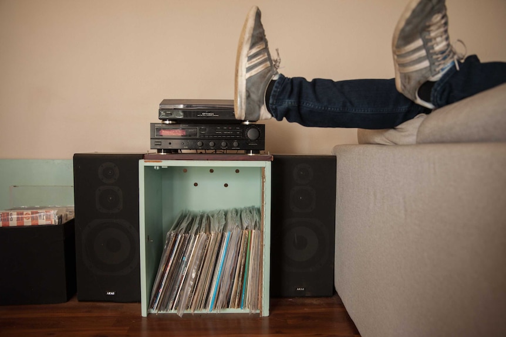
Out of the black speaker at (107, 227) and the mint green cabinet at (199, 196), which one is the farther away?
The mint green cabinet
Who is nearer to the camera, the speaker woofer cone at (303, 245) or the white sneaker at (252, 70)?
The white sneaker
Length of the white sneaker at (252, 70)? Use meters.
Approx. 0.28 m
